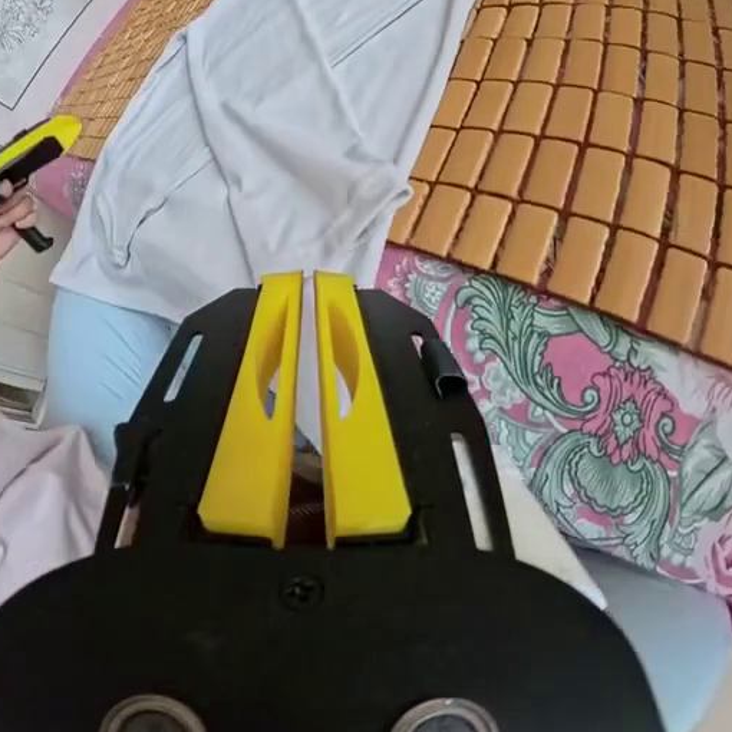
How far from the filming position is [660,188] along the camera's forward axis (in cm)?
15.1

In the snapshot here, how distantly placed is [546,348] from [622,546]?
0.10 metres

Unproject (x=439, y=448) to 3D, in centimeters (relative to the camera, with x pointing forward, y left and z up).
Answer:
(7.5, -1.4, -1.5)

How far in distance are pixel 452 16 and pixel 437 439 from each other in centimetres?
29.7

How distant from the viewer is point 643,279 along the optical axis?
0.502ft

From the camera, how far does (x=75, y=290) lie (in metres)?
0.42

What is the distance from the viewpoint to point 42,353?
1.27 metres

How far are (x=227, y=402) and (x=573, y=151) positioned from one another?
0.20 metres

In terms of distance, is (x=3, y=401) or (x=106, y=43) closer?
(x=106, y=43)

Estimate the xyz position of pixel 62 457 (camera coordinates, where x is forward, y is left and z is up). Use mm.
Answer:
(299, 265, -97)

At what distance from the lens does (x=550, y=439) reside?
0.17m

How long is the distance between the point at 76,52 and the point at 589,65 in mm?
1336

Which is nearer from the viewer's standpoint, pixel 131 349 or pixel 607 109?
pixel 607 109

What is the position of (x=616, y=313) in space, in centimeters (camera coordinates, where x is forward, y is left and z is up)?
(15.8, -10.8, 1.7)

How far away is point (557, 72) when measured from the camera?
18.2cm

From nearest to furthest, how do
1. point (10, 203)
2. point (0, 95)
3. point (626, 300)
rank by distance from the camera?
point (626, 300) → point (10, 203) → point (0, 95)

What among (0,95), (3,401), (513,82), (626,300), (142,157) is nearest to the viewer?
(626,300)

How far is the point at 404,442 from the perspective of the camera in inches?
2.97

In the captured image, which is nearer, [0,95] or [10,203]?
[10,203]

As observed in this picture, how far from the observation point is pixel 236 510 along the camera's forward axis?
0.206 feet

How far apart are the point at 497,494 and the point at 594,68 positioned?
235 millimetres

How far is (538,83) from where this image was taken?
0.18m

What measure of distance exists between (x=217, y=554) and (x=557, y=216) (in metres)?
0.19
